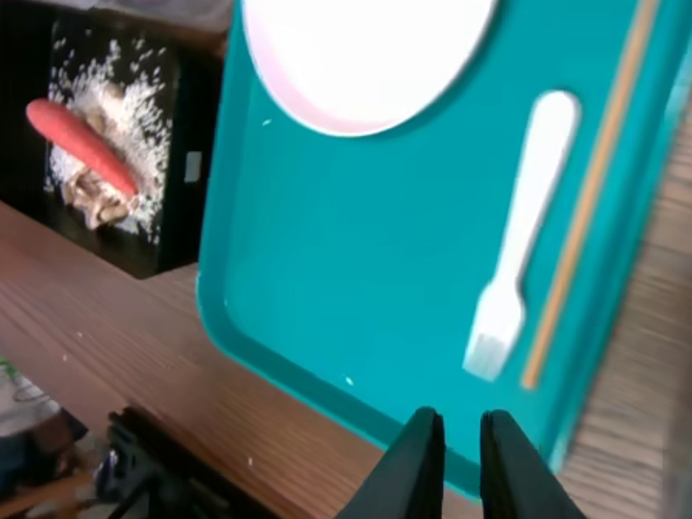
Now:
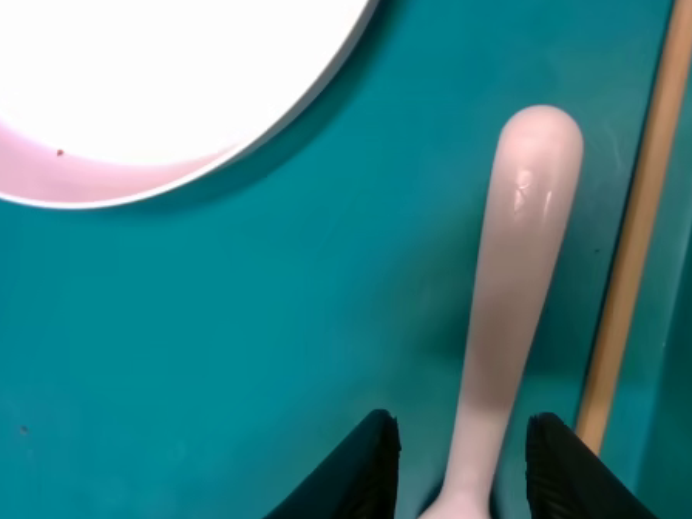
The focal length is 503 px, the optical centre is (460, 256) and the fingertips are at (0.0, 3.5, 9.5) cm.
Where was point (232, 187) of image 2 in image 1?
[414, 126]
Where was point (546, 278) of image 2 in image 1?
[551, 179]
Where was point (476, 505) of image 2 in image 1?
[513, 284]
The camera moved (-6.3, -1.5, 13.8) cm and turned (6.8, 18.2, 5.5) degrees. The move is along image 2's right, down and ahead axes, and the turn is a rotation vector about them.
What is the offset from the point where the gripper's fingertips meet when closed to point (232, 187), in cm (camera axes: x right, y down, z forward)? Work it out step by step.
Match in image 1: (414, 126)
Lens distortion: small
With the camera's turn undone = (414, 126) rotated by (-6.8, -18.2, -5.5) degrees = (235, 193)
Disparity in y = 193 - 187 = 6 px, too small to triangulate
Depth by eye ~ 15.0 cm
Right of the camera = (x - centre x) * depth / focal length = (232 - 460) * 15.0 / 503 = -6.8 cm
Down from the camera = (y - centre y) * depth / focal length = (187 - 256) * 15.0 / 503 = -2.1 cm
Offset = (right, down, depth) - fingertips = (-6.8, -2.1, 15.0) - (0.0, 3.5, 9.5) = (-6.8, -5.6, 5.5) cm
Would the fingertips close on that exact spot? no
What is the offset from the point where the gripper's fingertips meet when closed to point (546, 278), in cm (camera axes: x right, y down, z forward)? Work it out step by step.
Match in image 1: (551, 179)
Lens distortion: small
With the camera's turn undone = (551, 179) rotated by (-6.8, -18.2, -5.5) degrees = (385, 239)
Disparity in x = 385 - 546 = -161 px
Pixels from centre = 385 - 460 = -75 px
Depth = (focal length * move right - pixels from centre * move ahead) / disparity = (503 * (-6.3) - (-75) * 13.8) / (-161) = (-3168.9 - (-1035)) / (-161) = -2133.9 / (-161) = 13.3 cm
Right of the camera = (x - centre x) * depth / focal length = (546 - 460) * 13.3 / 503 = 2.3 cm
Down from the camera = (y - centre y) * depth / focal length = (278 - 256) * 13.3 / 503 = 0.6 cm
Offset = (right, down, depth) - fingertips = (2.3, 0.6, 13.3) - (0.0, 3.5, 9.5) = (2.3, -2.9, 3.8) cm
Would the fingertips close on that exact spot? no
